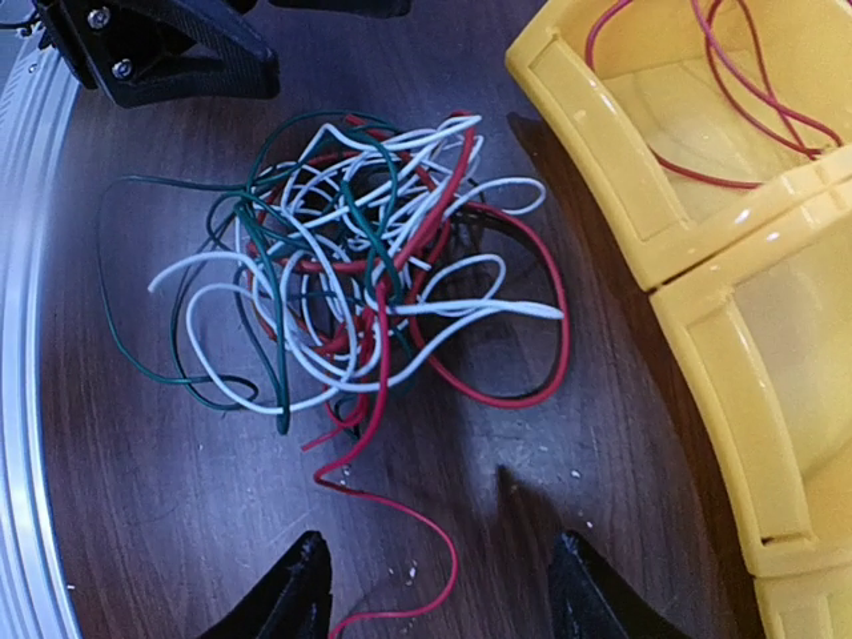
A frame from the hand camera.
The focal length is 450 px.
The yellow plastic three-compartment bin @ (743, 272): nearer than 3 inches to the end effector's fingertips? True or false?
false
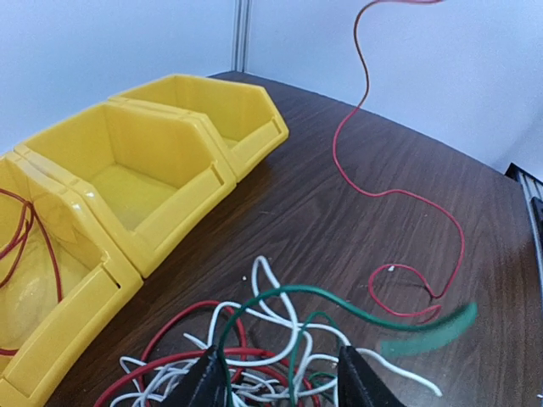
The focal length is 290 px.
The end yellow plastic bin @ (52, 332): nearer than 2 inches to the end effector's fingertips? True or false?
false
